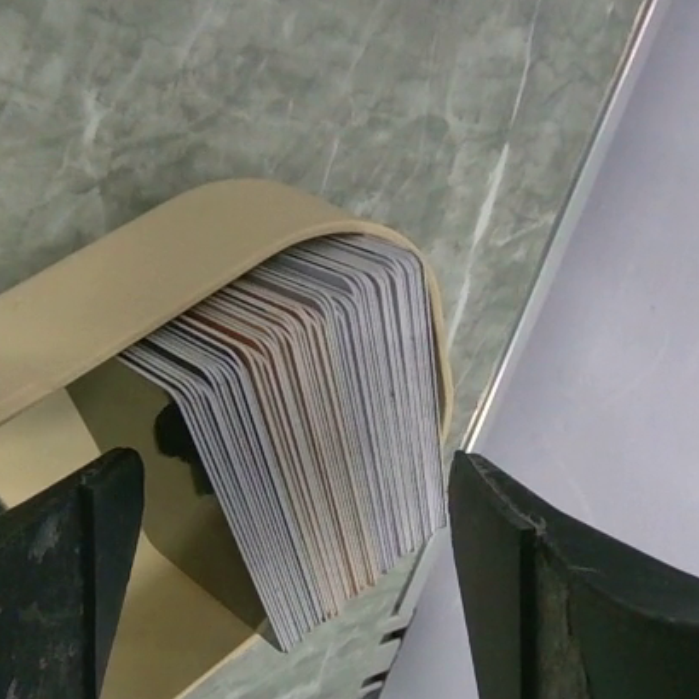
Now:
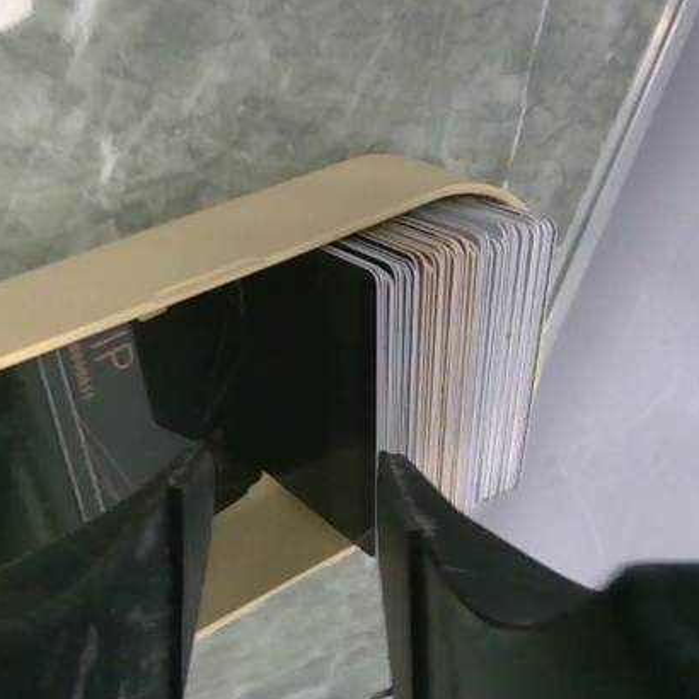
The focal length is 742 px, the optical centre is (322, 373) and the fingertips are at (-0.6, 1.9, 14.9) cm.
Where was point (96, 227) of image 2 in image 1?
[78, 198]
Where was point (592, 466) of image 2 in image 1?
[578, 438]
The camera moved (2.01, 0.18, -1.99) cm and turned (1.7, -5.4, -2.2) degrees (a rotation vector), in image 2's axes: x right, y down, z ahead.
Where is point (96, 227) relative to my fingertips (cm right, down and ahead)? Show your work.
Same point in image 1: (78, 198)
Lens distortion: small
Corrected for the turn = (78, 198) rotated by (-1.7, 5.4, 2.2) degrees = (161, 218)
Shift in x = 161 - 96 = 65 px
Pixels from centre = 161 - 322 = -161 px
Depth = (focal length × move right - pixels from centre × move ahead) / shift = (742 × 2.01 - (-161) × (-1.99)) / 65 = (1491.42 - 320.39) / 65 = 1171.03 / 65 = 18.0 cm
Right of the camera = (x - centre x) × depth / focal length = (96 - 322) × 18.0 / 742 = -5.5 cm
Down from the camera = (y - centre y) × depth / focal length = (227 - 373) × 18.0 / 742 = -3.5 cm
Offset = (right, down, depth) - fingertips = (-5.5, -3.5, 18.0) - (-0.6, 1.9, 14.9) = (-4.9, -5.4, 3.1) cm
Is that point where the fingertips would close? no
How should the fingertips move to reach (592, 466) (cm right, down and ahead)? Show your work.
Same point in image 1: (578, 438)
Lens distortion: small
Corrected for the turn = (578, 438) rotated by (-1.7, 5.4, 2.2) degrees = (657, 475)
Shift in x = 657 - 592 = 65 px
Pixels from centre = 657 - 322 = 335 px
Depth = (focal length × move right - pixels from centre × move ahead) / shift = (742 × 2.01 - 335 × (-1.99)) / 65 = (1491.42 - (-666.65)) / 65 = 2158.07 / 65 = 33.2 cm
Right of the camera = (x - centre x) × depth / focal length = (592 - 322) × 33.2 / 742 = 12.1 cm
Down from the camera = (y - centre y) × depth / focal length = (466 - 373) × 33.2 / 742 = 4.2 cm
Offset = (right, down, depth) - fingertips = (12.1, 4.2, 33.2) - (-0.6, 1.9, 14.9) = (12.7, 2.3, 18.3) cm
Is that point where the fingertips would close? no
